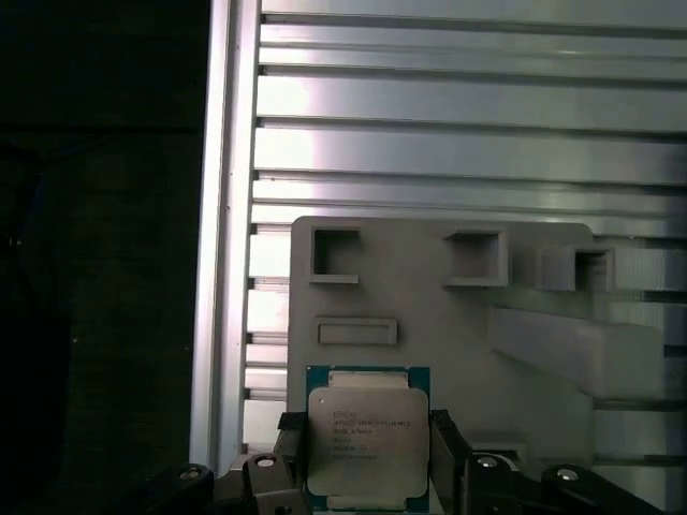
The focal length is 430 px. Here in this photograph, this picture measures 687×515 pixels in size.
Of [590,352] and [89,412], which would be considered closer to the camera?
[590,352]

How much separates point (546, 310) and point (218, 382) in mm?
243

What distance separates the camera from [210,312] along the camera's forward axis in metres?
0.309

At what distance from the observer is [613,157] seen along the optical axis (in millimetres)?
315

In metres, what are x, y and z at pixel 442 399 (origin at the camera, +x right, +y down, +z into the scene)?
(0.072, 0.097, 0.301)

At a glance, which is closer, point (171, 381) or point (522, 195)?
point (522, 195)

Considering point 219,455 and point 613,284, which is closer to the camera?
point 613,284

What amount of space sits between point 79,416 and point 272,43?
119.3 cm

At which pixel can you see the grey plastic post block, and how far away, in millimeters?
(451, 323), 303 millimeters

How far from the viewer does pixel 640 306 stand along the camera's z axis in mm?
311

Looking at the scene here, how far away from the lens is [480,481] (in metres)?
0.101

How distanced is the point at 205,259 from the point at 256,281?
0.131ft

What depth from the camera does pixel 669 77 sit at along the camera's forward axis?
0.317 metres

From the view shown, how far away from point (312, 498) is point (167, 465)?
1170mm

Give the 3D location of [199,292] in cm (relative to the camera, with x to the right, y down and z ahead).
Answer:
(-10.4, 2.2, 31.0)

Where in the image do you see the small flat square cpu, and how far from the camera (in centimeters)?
(367, 440), 14.9 centimeters

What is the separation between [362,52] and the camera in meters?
0.319

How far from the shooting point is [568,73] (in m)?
0.318

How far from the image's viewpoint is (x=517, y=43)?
31.9 cm
